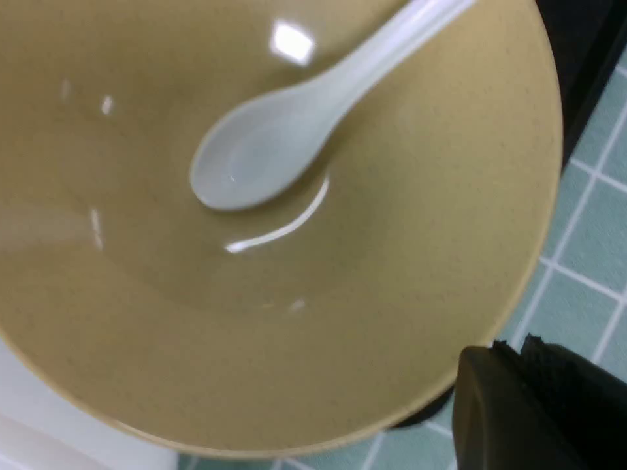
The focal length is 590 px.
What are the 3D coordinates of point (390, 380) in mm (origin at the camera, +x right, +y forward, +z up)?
(29, 222, -55)

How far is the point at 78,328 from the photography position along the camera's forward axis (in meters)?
0.225

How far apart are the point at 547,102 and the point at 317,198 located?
4.38 inches

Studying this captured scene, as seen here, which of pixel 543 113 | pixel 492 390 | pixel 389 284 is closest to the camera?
pixel 492 390

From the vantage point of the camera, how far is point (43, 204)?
0.233 meters

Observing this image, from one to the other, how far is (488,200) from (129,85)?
159 millimetres

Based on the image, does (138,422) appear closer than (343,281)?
Yes

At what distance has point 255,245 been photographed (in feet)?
0.925

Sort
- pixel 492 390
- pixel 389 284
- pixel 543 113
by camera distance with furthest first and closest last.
1. pixel 389 284
2. pixel 543 113
3. pixel 492 390

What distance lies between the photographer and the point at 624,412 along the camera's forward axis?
94 millimetres

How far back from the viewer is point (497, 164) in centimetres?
22.4

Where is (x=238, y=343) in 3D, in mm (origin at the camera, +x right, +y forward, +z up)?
(-32, 253, -47)

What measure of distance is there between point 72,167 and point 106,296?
2.22 inches

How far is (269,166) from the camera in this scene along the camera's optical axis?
26.8 cm

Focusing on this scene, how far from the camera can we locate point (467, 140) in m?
0.233

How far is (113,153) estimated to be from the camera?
0.852 ft

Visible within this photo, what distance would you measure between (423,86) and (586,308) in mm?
138

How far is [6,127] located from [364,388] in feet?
0.554

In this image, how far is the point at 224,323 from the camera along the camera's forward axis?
260mm

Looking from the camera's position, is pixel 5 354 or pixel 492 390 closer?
pixel 492 390

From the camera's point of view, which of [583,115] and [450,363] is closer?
[450,363]

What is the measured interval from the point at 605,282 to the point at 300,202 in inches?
6.03

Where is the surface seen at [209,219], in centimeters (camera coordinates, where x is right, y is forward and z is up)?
(-4.9, 28.0, 0.7)
